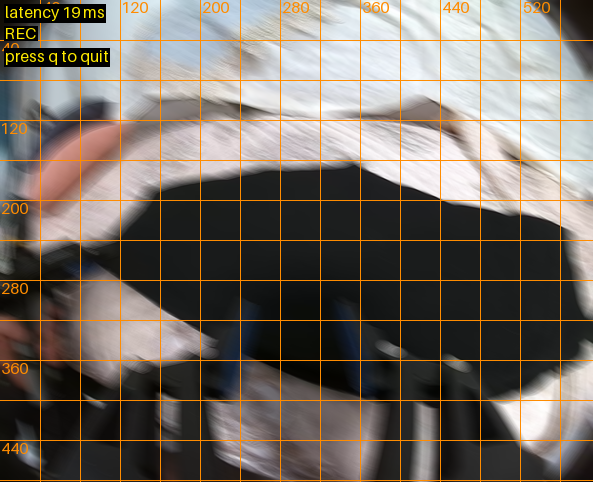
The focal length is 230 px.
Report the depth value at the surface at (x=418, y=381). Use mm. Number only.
57
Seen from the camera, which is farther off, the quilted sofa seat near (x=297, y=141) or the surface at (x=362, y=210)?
quilted sofa seat near (x=297, y=141)
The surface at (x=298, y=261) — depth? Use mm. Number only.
183
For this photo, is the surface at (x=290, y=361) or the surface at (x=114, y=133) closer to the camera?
surface at (x=290, y=361)
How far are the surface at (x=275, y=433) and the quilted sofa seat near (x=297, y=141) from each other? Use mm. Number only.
395
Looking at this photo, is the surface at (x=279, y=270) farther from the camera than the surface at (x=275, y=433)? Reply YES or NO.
YES
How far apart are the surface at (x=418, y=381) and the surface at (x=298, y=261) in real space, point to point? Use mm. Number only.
135
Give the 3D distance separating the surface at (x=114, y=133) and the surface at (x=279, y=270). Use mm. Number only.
702
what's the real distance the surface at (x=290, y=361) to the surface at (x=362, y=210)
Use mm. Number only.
152
